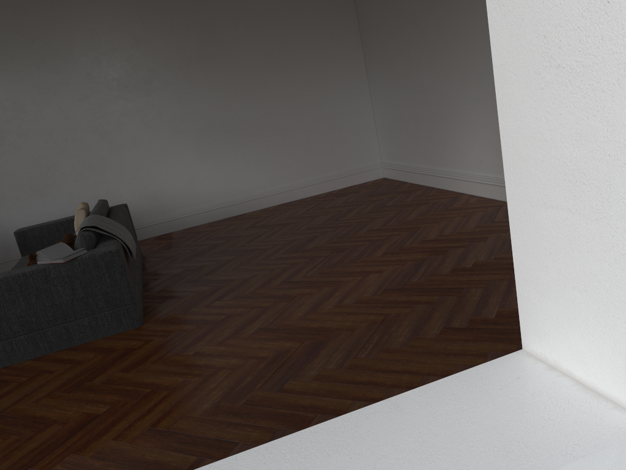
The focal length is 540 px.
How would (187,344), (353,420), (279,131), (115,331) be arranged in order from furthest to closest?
1. (279,131)
2. (115,331)
3. (187,344)
4. (353,420)

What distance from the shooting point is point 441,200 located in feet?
20.3

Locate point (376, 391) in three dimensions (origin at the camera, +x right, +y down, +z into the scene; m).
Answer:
(0.31, 0.71, 2.65)

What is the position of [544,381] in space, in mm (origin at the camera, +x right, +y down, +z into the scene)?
(407, 236, 952)

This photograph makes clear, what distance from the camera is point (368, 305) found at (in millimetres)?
3699

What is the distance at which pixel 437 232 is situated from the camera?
197 inches

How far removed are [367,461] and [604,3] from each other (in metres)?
0.72

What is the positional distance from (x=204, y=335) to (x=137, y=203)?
414 centimetres

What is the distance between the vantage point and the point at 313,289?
4.22m

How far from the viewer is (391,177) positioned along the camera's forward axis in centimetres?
808

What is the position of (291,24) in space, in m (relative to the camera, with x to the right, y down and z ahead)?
(-0.30, -3.08, 7.50)

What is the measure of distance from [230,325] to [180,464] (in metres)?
1.49

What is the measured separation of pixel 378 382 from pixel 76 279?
245cm

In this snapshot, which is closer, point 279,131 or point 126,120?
point 126,120

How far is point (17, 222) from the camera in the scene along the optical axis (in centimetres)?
699

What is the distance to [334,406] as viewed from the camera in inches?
102

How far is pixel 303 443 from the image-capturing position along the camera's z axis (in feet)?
3.02

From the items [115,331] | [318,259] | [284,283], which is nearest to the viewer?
[115,331]

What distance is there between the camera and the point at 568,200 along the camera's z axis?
0.84m

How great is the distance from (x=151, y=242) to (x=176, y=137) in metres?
1.46

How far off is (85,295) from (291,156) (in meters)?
4.43

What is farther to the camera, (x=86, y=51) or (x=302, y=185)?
(x=302, y=185)

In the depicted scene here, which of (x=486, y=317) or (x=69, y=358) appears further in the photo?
(x=69, y=358)
